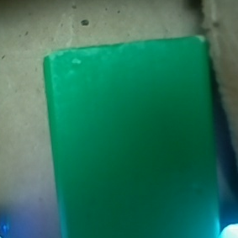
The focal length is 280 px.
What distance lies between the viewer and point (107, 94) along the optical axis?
0.178 ft

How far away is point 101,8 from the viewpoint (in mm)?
62

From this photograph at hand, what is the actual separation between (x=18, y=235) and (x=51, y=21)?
49mm

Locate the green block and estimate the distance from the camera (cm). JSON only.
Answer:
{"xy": [133, 179], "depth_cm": 5.5}

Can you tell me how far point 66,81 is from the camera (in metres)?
0.05

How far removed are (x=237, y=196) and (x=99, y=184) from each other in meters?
0.03

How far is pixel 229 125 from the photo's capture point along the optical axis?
0.06 m

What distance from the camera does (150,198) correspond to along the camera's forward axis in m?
0.06

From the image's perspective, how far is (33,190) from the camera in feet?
0.20

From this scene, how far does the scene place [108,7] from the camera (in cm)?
6.2

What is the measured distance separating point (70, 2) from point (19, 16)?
1.2 cm

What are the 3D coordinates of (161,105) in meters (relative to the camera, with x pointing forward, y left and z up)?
(0.056, -0.008, 0.003)

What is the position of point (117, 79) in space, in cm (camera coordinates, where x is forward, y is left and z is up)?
(5.5, 0.0, 0.8)

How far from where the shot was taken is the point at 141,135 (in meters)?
0.06

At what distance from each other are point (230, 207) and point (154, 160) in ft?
0.07
